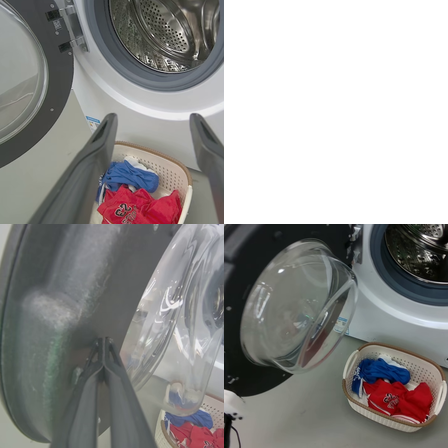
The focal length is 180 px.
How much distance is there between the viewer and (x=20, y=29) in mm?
419

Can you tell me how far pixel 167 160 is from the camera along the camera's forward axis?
0.499 meters

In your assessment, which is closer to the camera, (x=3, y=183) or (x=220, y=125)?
(x=220, y=125)

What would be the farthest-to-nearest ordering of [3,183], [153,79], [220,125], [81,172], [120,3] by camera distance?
[3,183] > [120,3] > [153,79] > [220,125] > [81,172]

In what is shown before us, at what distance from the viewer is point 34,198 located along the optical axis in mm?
689

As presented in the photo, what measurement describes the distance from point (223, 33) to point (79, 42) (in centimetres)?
35.3

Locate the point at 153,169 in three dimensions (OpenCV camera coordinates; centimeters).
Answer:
(12.9, 18.2, 56.0)

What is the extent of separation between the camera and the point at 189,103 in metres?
0.434

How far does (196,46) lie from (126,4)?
330 millimetres

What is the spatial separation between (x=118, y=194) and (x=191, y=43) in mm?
629

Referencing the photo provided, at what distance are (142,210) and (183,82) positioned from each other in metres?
0.332

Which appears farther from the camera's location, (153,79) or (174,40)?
(174,40)

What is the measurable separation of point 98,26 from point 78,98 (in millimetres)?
279

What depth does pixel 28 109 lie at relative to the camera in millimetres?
495

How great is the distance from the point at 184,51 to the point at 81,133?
59.2 cm

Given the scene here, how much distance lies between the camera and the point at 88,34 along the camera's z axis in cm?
49.3

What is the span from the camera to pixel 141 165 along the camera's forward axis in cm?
56.5

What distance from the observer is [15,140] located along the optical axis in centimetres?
50.8

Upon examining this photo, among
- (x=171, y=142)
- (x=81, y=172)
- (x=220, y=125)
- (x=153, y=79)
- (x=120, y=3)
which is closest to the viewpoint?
(x=81, y=172)

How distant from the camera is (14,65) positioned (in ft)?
1.459

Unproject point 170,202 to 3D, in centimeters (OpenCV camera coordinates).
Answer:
(14.3, 22.5, 43.6)

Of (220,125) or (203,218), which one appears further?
(203,218)

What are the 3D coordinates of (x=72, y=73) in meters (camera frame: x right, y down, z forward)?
(-0.105, -0.105, 0.525)
